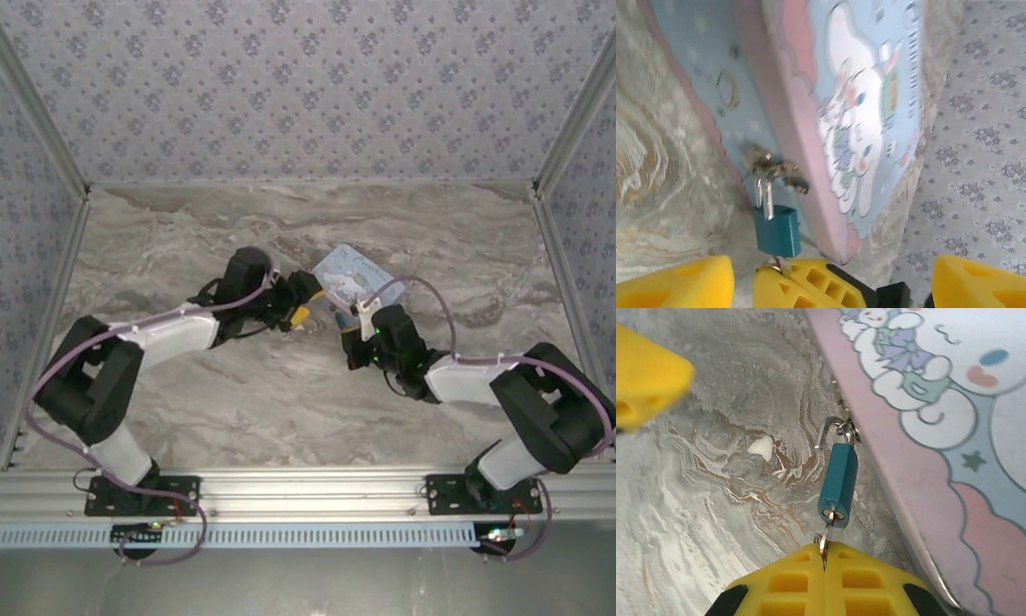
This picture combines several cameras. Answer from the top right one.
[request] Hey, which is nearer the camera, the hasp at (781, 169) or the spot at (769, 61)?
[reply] spot at (769, 61)
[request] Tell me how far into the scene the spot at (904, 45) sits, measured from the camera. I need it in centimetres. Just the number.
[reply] 18.4
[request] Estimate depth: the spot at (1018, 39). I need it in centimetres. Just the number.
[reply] 61.0
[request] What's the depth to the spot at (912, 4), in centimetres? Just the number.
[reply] 17.9
